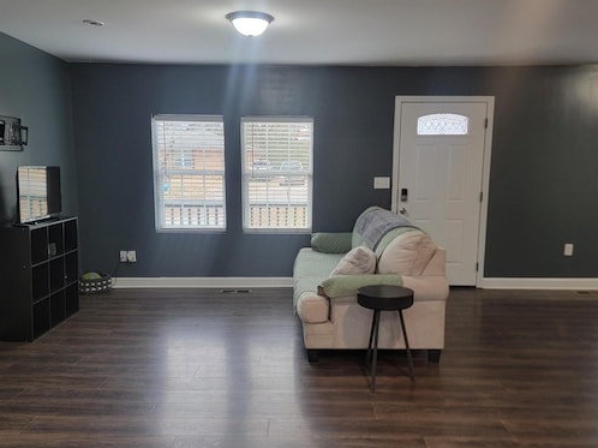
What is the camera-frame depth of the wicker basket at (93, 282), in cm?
521.9
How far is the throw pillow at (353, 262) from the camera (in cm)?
344.3
